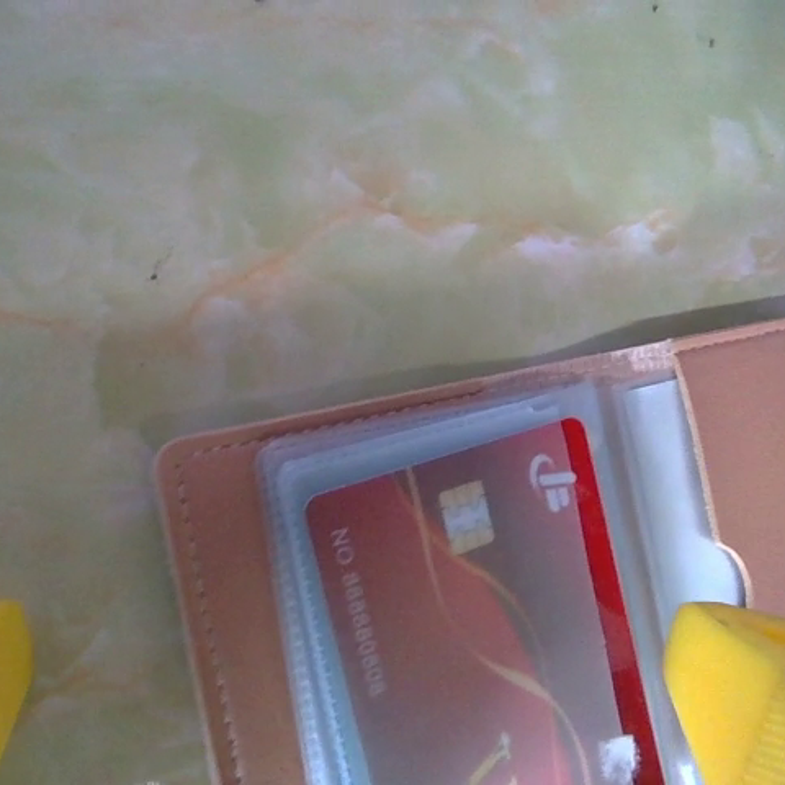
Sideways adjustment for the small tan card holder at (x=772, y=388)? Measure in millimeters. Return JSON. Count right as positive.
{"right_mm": 91}
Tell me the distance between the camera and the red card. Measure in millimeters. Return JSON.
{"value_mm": 107}
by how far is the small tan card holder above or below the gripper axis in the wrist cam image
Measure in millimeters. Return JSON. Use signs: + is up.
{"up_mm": 6}
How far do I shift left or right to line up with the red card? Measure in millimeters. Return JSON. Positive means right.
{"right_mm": 20}
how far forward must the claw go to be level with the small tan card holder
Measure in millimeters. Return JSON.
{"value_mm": 53}
